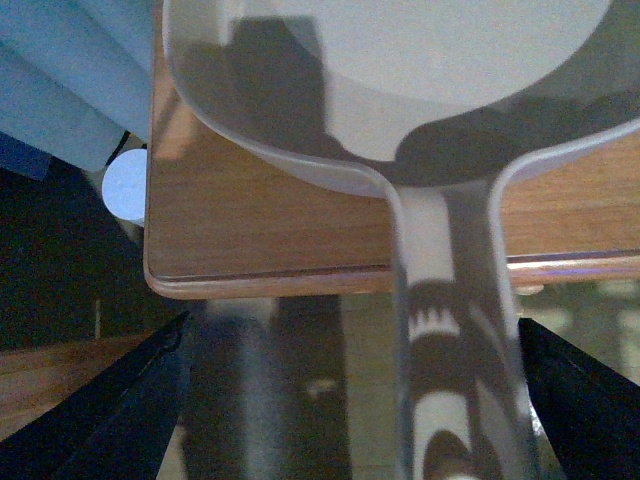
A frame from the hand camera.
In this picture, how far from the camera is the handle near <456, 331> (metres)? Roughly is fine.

0.09 m

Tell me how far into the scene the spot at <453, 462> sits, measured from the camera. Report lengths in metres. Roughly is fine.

0.09 m

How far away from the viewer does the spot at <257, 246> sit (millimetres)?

193 mm

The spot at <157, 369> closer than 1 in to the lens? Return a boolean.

False

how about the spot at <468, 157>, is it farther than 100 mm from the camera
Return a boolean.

True

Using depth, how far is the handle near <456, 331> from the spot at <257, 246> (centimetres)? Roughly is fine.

12 cm

